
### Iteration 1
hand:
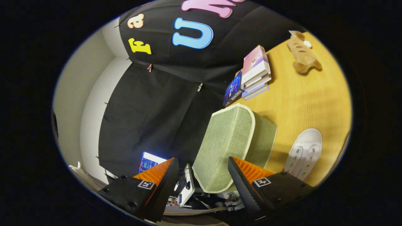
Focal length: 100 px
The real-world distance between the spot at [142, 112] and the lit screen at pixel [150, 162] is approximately 25.0 inches.

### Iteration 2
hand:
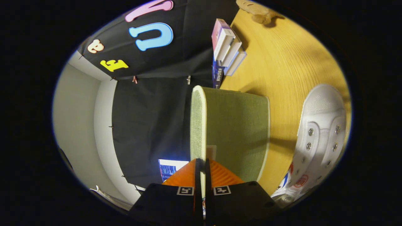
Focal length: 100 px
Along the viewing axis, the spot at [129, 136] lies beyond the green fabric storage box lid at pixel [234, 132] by 33.4 inches.
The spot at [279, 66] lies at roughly 5.8 inches from the camera.

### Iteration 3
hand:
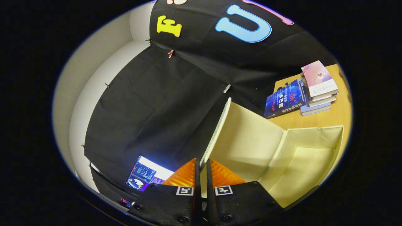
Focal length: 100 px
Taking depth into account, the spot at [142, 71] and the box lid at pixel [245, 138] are 43.8 inches apart.
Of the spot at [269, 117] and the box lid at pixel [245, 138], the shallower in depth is the box lid at pixel [245, 138].

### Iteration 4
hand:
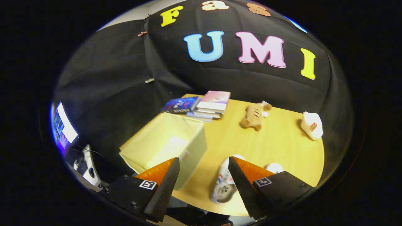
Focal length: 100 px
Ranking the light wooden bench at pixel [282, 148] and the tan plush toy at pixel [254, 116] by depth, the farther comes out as the tan plush toy.
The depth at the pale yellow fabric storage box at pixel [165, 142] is 18.5 inches.
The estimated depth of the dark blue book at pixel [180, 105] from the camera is 26.5 inches.
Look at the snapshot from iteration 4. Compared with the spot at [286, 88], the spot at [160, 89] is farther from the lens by 18.7 inches.
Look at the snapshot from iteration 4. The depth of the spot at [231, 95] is 32.6 inches.
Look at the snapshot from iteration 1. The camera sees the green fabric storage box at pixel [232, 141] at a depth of 8.5 inches.
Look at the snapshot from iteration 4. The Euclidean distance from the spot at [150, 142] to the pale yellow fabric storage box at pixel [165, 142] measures 3.8 inches.
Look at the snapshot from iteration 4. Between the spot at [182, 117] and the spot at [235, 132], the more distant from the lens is the spot at [235, 132].
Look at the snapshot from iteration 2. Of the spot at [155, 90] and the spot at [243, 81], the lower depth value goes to the spot at [243, 81].
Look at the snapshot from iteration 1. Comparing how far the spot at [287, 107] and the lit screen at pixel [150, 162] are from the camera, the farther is the lit screen at pixel [150, 162].
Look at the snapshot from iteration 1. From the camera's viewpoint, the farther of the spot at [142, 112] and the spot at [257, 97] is the spot at [142, 112].
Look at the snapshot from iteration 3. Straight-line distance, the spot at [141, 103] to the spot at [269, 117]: 38.8 inches.
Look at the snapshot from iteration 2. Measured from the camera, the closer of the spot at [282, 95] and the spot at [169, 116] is the spot at [282, 95].
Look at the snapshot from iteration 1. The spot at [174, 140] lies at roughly 42.3 inches from the camera.
